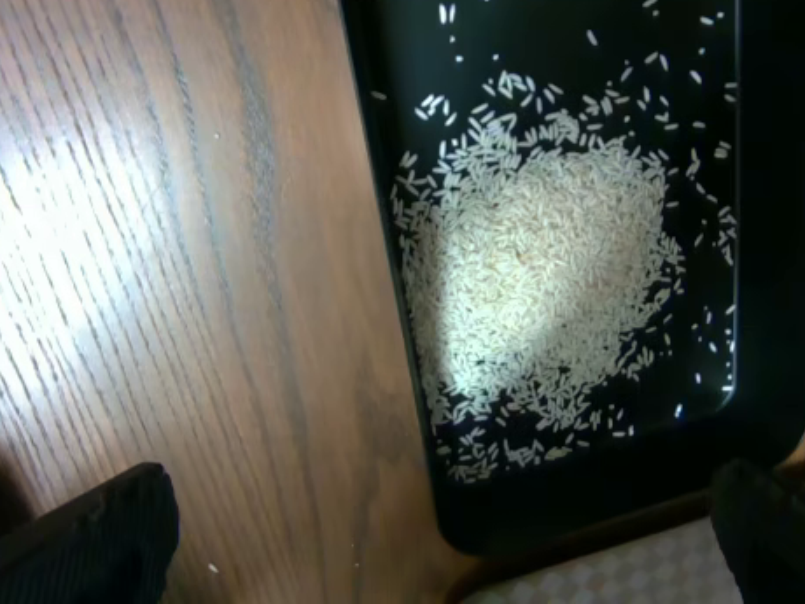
hand lateral shift for the black tray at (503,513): right: 31 mm
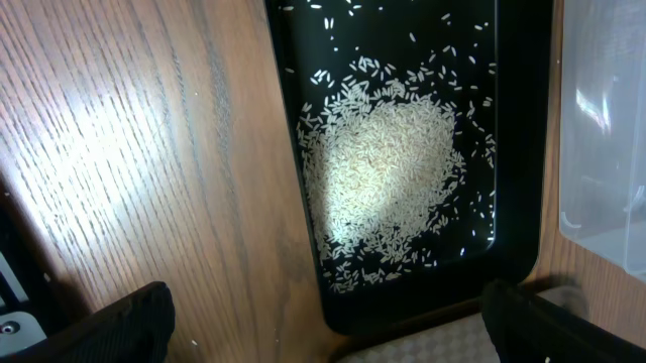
hand lateral shift for the black tray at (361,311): right: 31 mm
